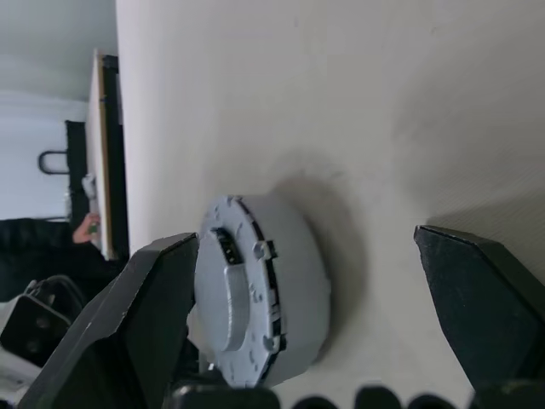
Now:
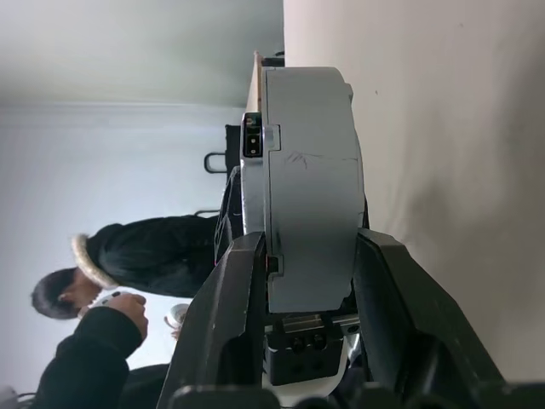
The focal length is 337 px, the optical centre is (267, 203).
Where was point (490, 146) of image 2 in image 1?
[242, 175]
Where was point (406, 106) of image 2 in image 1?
[198, 132]
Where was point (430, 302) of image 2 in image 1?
on the gripper
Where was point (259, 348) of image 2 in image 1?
on the gripper
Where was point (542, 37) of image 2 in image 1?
[257, 100]
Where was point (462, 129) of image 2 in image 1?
[228, 158]
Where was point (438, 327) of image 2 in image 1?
on the gripper
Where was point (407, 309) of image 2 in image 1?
on the gripper
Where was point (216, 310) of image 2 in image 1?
on the gripper
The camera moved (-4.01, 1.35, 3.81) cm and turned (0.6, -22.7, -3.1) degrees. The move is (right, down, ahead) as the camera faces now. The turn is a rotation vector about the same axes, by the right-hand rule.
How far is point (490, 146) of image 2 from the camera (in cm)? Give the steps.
Match in image 1: (242, 175)
Lens distortion: small
With the camera's turn undone = (242, 175) rotated by (-0.6, 22.7, 3.1) degrees = (381, 180)
Disparity in x = 381 - 490 = -109 px
Pixels from centre = 381 - 267 = 114 px
Depth = (focal length * move right - pixels from centre * move ahead) / disparity = (337 * (-4.01) - 114 * 3.81) / (-109) = (-1351.37 - 434.34) / (-109) = -1785.71 / (-109) = 16.4 cm
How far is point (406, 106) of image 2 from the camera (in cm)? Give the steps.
Match in image 1: (198, 132)
Lens distortion: small
With the camera's turn undone = (198, 132) rotated by (-0.6, 22.7, 3.1) degrees = (337, 136)
Disparity in x = 337 - 406 = -69 px
Pixels from centre = 337 - 267 = 70 px
Depth = (focal length * move right - pixels from centre * move ahead) / disparity = (337 * (-4.01) - 70 * 3.81) / (-69) = (-1351.37 - 266.7) / (-69) = -1618.07 / (-69) = 23.5 cm
